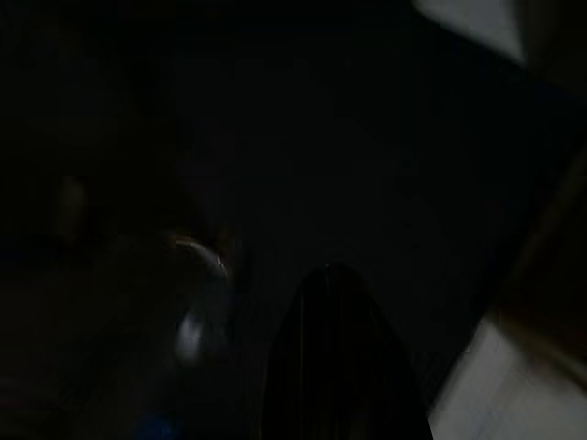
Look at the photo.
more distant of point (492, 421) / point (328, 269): point (492, 421)
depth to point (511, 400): 53.2 cm
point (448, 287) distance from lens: 48.9 cm
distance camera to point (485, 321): 50.0 cm
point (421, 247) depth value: 48.4 cm
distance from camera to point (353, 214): 48.6 cm
